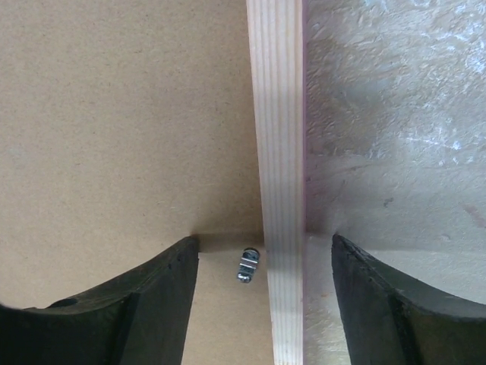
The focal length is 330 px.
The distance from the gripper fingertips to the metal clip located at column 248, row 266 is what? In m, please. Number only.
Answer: 0.018
